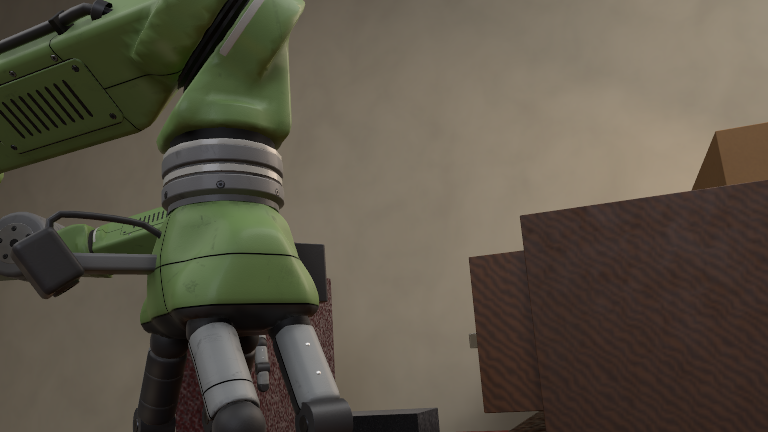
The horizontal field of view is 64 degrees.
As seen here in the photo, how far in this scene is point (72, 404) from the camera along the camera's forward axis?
119.64 inches

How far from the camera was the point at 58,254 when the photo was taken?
0.259 metres

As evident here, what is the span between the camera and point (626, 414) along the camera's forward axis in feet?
3.745

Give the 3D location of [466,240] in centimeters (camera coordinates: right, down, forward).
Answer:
(33.3, 9.9, 250.4)

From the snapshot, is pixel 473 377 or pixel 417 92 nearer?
pixel 473 377

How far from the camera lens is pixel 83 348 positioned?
10.124 ft

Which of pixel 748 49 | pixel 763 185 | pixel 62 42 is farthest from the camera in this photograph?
pixel 748 49

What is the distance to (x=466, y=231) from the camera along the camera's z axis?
2.512 meters

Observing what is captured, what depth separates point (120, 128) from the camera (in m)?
0.361

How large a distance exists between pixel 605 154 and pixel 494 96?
1.684 feet

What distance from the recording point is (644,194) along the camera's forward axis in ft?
7.545

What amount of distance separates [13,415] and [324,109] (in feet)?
7.293

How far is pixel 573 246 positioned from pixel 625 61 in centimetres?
147.5

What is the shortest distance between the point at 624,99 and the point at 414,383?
1377 mm

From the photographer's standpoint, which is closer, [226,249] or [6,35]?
[226,249]

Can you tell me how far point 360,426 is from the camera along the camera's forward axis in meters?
1.873

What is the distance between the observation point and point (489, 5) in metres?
2.683

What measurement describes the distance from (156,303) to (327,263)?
2438 millimetres

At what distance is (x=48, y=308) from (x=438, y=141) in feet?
7.237

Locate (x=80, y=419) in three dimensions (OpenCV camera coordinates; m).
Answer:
(-1.468, 0.984, 3.003)

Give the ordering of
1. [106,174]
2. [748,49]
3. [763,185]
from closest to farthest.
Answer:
1. [763,185]
2. [748,49]
3. [106,174]

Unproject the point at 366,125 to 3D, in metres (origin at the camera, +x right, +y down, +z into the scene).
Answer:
(-0.078, -0.405, 2.776)
